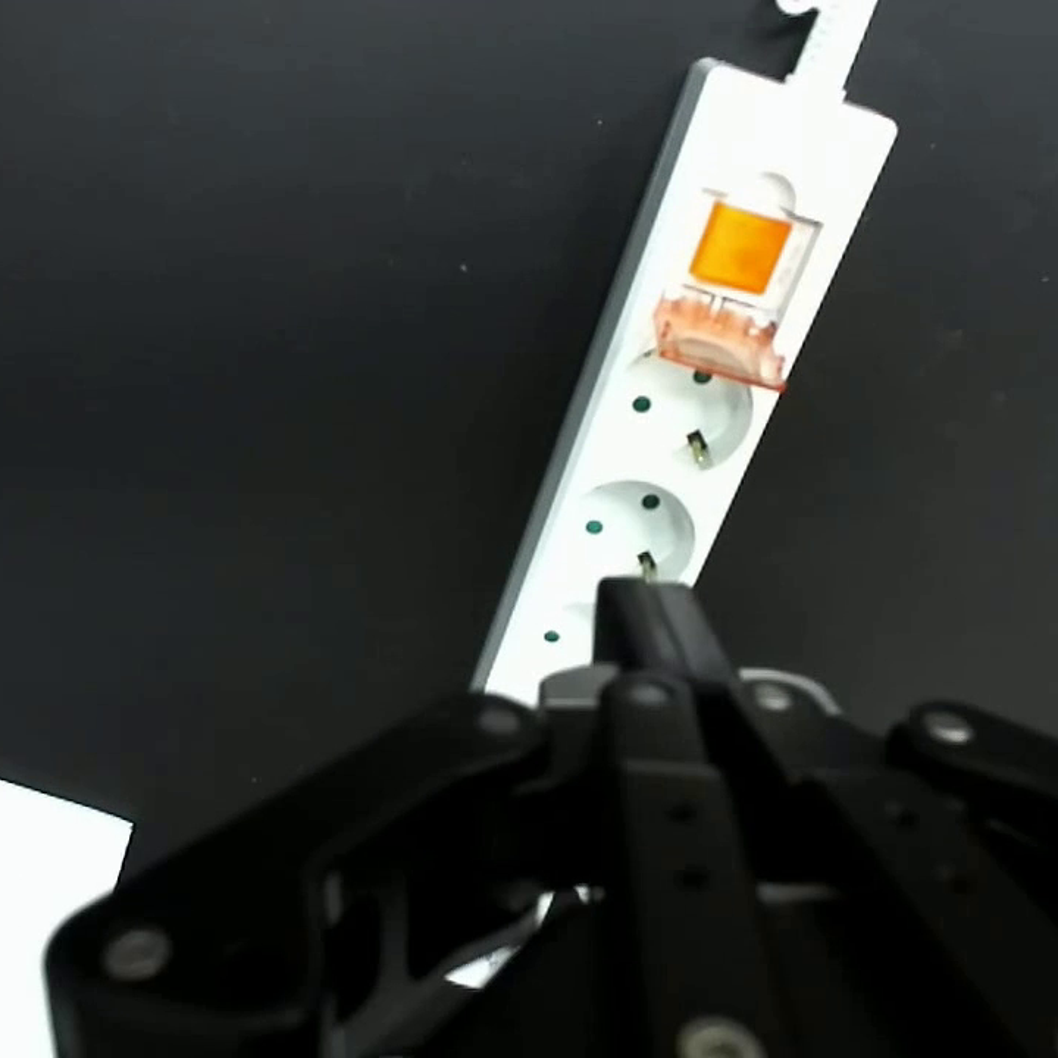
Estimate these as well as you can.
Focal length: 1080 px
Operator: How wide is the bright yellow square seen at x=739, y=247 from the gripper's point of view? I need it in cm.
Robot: About 2.1 centimetres.
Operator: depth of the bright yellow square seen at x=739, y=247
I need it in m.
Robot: About 0.281 metres.
